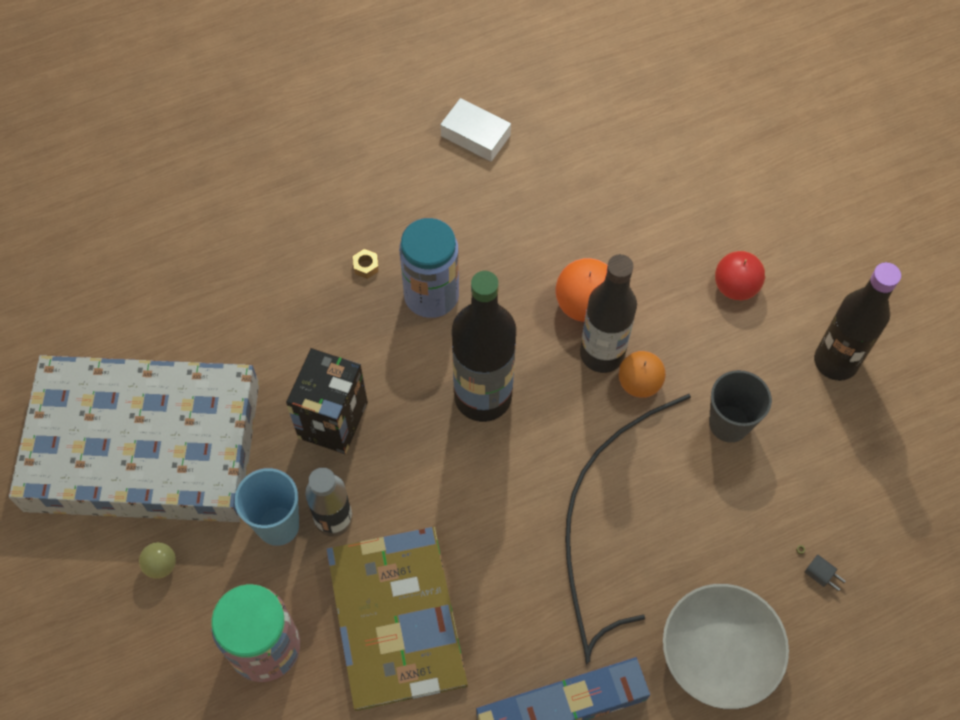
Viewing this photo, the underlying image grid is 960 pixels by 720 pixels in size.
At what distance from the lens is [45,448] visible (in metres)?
1.574

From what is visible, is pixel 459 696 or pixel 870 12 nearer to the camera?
pixel 459 696

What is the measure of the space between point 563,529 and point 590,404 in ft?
0.568

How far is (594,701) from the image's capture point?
1.465m

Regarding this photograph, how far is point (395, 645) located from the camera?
4.959ft

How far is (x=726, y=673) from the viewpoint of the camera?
59.49 inches

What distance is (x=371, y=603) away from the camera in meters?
1.533

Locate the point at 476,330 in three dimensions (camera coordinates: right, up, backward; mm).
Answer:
(-4, 33, -1457)

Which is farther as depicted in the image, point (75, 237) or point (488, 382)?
point (75, 237)

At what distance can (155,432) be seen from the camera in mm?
1583

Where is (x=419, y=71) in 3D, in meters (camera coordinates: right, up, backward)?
(-0.089, 0.424, -1.892)

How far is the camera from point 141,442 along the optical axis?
1.578m

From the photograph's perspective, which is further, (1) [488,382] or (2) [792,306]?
(2) [792,306]

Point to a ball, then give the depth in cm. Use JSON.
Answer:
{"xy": [157, 560], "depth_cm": 152.9}

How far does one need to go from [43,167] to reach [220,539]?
62.1cm

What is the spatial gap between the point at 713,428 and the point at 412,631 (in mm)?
456

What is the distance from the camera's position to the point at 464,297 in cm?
173.0

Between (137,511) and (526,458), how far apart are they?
0.485m
